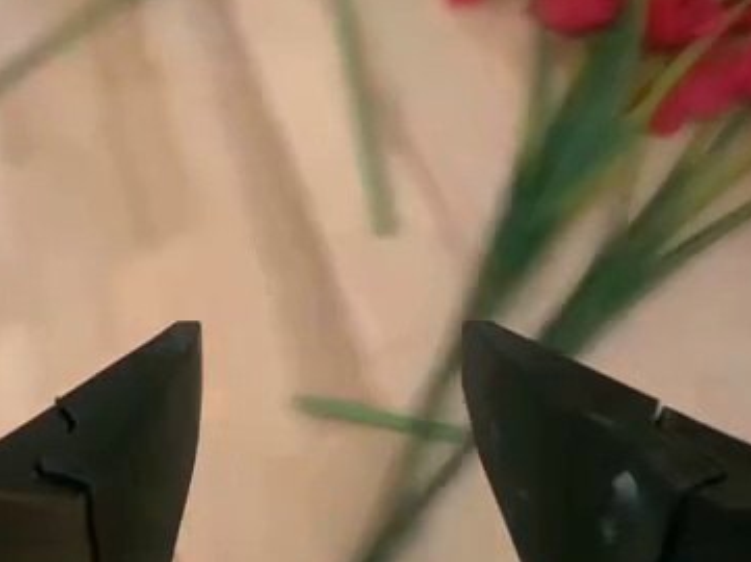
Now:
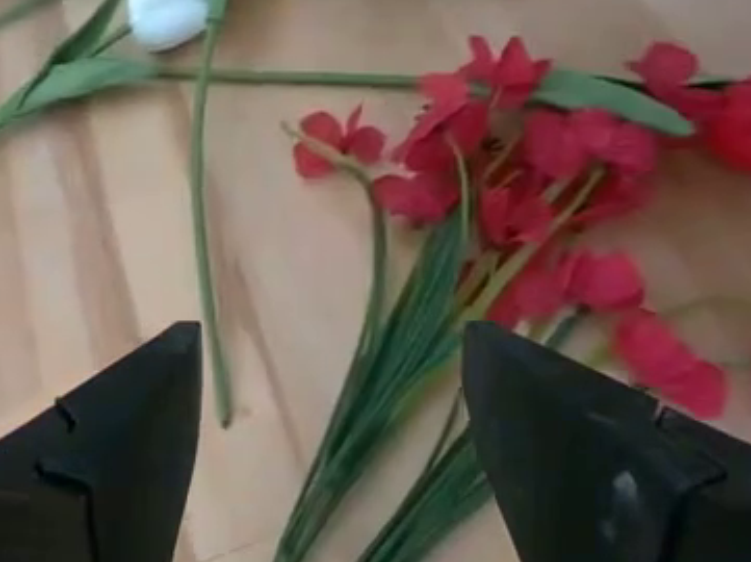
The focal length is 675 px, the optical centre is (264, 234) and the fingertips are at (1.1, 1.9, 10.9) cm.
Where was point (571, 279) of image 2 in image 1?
[746, 73]
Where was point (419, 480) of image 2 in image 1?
[586, 273]
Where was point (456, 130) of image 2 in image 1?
out of view
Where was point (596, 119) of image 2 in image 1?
out of view
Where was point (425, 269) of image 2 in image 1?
[587, 78]
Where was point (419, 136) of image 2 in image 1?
out of view
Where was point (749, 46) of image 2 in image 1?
out of view
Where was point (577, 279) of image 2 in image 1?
out of view
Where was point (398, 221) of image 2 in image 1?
[557, 33]
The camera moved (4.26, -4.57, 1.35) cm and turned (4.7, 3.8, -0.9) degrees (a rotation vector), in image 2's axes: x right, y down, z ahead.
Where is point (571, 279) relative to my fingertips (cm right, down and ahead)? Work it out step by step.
In image 1: (746, 73)
Lens distortion: small
Without the rotation = (746, 73) rotated by (-4.7, -3.8, 0.9) degrees = (677, 143)
Disparity in y = 143 - 279 = -136 px
Pixels from centre = 143 - 234 = -91 px
Depth = (focal length · move down - pixels from centre · move ahead) / disparity = (675 · (-4.57) - (-91) · 1.35) / (-136) = (-3084.75 - (-122.85)) / (-136) = -2961.9 / (-136) = 21.8 cm
Right of the camera = (x - centre x) · depth / focal length = (571 - 264) · 21.8 / 675 = 9.9 cm
Down from the camera = (y - centre y) · depth / focal length = (279 - 234) · 21.8 / 675 = 1.5 cm
From the fingertips = (right, down, depth) - fingertips = (9.9, 1.5, 21.8) - (1.1, 1.9, 10.9) = (8.8, -0.4, 10.9) cm
Would closing now pinch that exact spot? no
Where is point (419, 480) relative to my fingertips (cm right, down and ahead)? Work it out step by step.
In image 1: (586, 273)
Lens distortion: small
Without the rotation = (586, 273) rotated by (-4.7, -3.8, 0.9) degrees = (534, 332)
Disparity in y = 332 - 480 = -148 px
Pixels from centre = 332 - 234 = 98 px
Depth = (focal length · move down - pixels from centre · move ahead) / disparity = (675 · (-4.57) - 98 · 1.35) / (-148) = (-3084.75 - 132.3) / (-148) = -3217.05 / (-148) = 21.7 cm
Right of the camera = (x - centre x) · depth / focal length = (419 - 264) · 21.7 / 675 = 5.0 cm
Down from the camera = (y - centre y) · depth / focal length = (480 - 234) · 21.7 / 675 = 7.9 cm
From the fingertips = (right, down, depth) - fingertips = (5.0, 7.9, 21.7) - (1.1, 1.9, 10.9) = (3.9, 6.0, 10.8) cm
Would closing now pinch that exact spot? no
